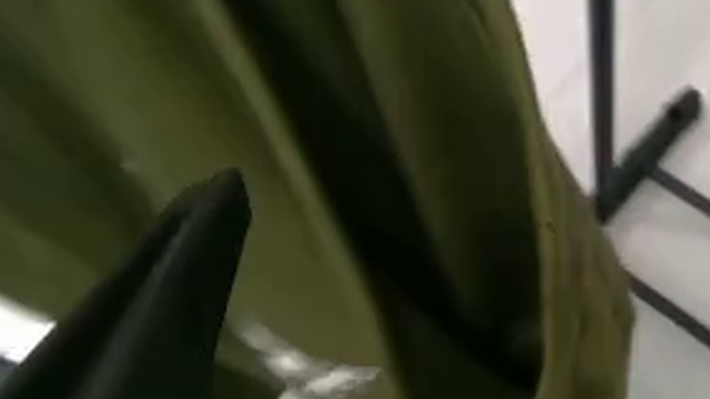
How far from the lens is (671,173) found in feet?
3.347

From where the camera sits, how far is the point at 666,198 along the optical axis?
1.006 metres

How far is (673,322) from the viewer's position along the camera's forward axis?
92.7cm

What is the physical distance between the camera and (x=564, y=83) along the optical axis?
1.131 m

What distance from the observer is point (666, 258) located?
0.969 m

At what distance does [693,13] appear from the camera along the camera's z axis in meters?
1.134
